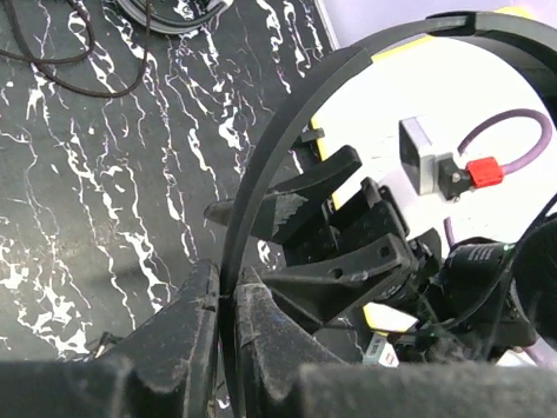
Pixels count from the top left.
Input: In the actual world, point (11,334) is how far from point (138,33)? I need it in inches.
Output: 14.3 inches
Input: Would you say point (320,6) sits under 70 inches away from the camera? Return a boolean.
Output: true
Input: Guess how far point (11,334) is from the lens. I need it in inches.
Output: 17.2 inches
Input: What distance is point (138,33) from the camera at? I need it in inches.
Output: 23.3 inches
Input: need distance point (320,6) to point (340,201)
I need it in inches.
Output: 13.0 inches
